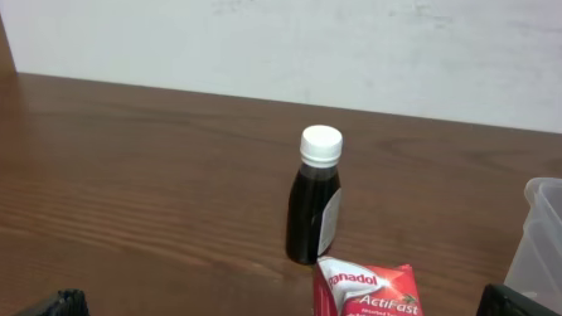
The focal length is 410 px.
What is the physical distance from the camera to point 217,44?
1.990 ft

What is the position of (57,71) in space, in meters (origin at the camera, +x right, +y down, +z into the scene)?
(-0.378, -0.147, 0.682)

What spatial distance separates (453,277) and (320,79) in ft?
1.158

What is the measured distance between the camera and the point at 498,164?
500 millimetres

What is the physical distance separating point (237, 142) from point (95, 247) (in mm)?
222

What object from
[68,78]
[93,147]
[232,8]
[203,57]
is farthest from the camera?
[68,78]

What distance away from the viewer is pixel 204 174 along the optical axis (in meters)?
0.449

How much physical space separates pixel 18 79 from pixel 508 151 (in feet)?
2.452

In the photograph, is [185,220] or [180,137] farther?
[180,137]

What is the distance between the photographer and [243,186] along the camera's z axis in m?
0.431

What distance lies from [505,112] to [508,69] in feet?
0.207

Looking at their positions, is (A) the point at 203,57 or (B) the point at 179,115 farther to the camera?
(A) the point at 203,57

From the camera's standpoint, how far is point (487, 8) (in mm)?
520

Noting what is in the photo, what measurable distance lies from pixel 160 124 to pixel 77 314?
479 millimetres

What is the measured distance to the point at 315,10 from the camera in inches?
21.96

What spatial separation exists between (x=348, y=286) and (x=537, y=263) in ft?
0.415

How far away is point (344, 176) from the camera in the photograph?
458 millimetres

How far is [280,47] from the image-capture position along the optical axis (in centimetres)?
59.1

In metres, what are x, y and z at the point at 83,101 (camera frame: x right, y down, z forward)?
(-0.293, -0.084, 0.600)

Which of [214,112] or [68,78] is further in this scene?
[68,78]

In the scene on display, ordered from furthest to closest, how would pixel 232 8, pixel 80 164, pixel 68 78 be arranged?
pixel 68 78
pixel 232 8
pixel 80 164

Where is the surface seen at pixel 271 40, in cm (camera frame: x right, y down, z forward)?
(-1.4, -16.8, 58.9)

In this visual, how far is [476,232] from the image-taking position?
387 millimetres
